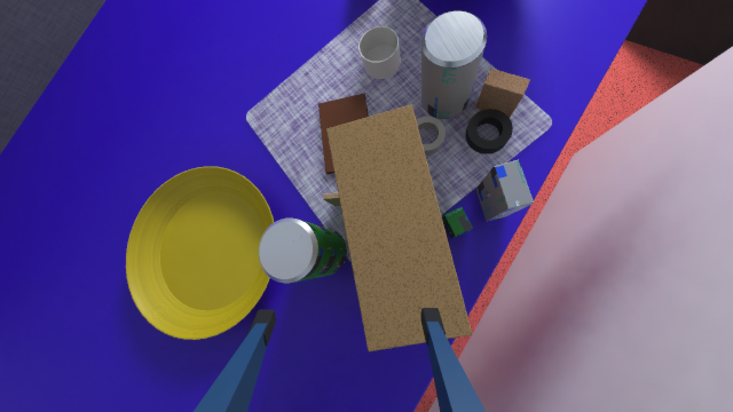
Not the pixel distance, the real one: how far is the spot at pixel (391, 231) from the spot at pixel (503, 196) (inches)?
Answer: 4.9
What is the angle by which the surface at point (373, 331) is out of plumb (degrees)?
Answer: 90
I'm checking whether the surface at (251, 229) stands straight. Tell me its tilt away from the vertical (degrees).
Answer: 90
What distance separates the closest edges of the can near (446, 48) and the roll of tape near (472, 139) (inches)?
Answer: 0.7
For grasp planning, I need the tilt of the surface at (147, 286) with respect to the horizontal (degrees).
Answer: 38
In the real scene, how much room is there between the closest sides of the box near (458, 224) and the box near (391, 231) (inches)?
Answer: 0.5
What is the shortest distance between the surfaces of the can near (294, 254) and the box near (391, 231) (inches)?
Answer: 1.5
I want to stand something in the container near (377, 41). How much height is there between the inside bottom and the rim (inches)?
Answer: 1.3
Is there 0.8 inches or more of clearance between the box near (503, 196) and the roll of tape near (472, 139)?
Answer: yes
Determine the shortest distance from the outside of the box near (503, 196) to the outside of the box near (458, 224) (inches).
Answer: 1.1
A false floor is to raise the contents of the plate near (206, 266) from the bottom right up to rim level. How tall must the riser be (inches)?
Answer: 1.1
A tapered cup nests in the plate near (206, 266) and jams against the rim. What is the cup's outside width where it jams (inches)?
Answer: 9.6
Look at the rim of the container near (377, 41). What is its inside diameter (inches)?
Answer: 2.1
